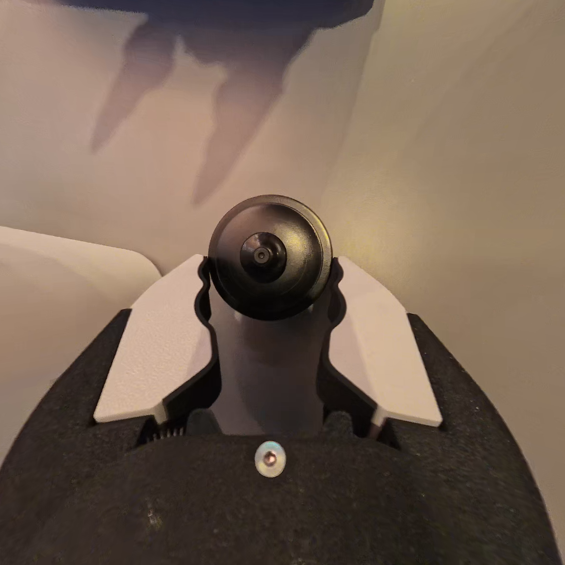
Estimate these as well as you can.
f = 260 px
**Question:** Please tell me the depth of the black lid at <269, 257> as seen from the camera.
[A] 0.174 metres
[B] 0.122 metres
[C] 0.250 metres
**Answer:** B

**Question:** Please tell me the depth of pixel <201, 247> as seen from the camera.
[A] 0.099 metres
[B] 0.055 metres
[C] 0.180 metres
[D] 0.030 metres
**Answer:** C

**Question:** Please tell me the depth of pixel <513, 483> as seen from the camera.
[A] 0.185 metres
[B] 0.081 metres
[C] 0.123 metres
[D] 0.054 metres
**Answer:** D

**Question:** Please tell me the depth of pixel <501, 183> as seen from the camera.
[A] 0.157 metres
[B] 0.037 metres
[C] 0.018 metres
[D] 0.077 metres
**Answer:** A

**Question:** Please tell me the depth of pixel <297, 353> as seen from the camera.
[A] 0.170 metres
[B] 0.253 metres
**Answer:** A

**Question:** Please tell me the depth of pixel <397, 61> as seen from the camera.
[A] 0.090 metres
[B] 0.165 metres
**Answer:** B

